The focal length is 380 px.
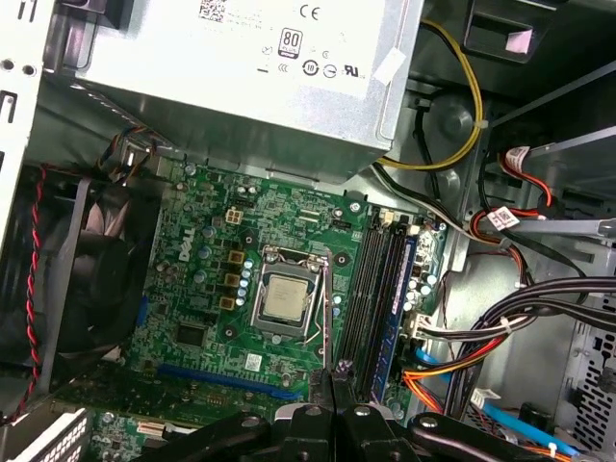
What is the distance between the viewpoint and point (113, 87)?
15.7 centimetres

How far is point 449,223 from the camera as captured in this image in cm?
30.1

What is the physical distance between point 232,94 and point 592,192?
0.300m

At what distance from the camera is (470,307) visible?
331 mm

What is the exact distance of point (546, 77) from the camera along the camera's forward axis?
25.9 cm

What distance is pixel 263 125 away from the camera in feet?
0.545

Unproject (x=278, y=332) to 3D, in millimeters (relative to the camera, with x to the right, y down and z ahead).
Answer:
(-22, 76, 301)

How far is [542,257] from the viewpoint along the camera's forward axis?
0.270 metres

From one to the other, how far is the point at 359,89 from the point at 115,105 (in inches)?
4.69

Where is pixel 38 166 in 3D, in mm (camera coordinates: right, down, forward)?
(-111, -29, 155)

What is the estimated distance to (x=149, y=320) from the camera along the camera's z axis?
0.299 metres

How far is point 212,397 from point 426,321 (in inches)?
6.54

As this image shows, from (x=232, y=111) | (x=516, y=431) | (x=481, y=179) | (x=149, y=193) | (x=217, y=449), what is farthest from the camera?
(x=516, y=431)

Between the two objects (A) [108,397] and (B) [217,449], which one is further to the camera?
(A) [108,397]

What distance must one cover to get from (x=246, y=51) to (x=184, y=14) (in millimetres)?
30

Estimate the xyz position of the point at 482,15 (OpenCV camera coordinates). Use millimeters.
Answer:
(78, -97, 166)

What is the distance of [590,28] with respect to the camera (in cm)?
19.9

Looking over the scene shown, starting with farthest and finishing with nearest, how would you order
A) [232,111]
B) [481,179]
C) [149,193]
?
[481,179] > [149,193] > [232,111]

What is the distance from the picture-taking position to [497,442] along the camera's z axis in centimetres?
9.8

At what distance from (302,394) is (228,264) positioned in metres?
0.120

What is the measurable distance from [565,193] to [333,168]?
217 millimetres

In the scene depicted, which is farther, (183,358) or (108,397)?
(183,358)

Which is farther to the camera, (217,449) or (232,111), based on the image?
(232,111)
